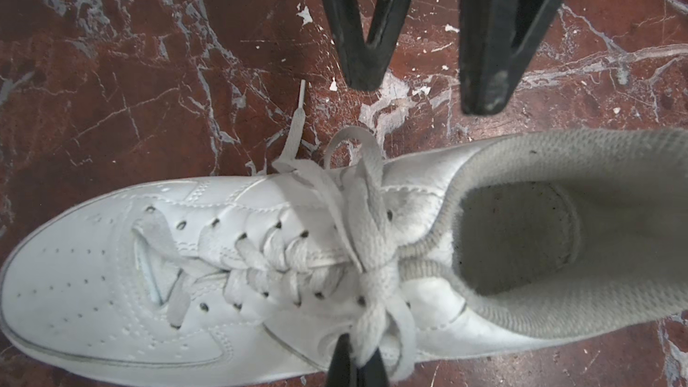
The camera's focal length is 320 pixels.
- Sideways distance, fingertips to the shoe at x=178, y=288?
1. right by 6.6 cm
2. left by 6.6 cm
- 2
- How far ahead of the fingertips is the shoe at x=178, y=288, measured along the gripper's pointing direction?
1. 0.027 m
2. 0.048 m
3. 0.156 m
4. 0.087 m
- 1
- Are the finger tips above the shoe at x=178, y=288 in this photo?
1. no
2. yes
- 1
